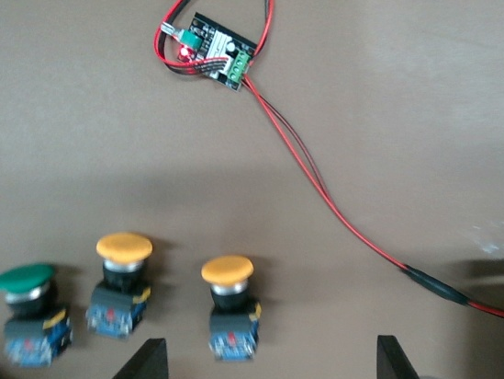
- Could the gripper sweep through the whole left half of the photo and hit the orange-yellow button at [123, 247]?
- yes
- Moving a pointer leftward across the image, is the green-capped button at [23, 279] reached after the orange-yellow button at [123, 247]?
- yes
